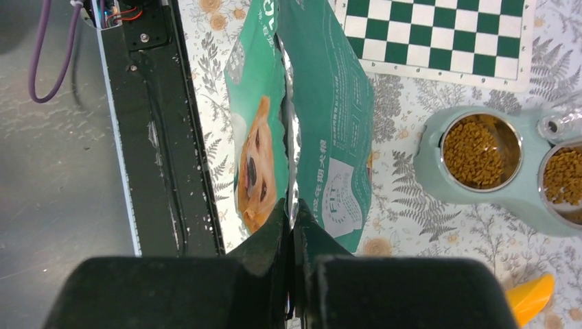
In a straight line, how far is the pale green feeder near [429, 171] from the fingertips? 36.5 cm.
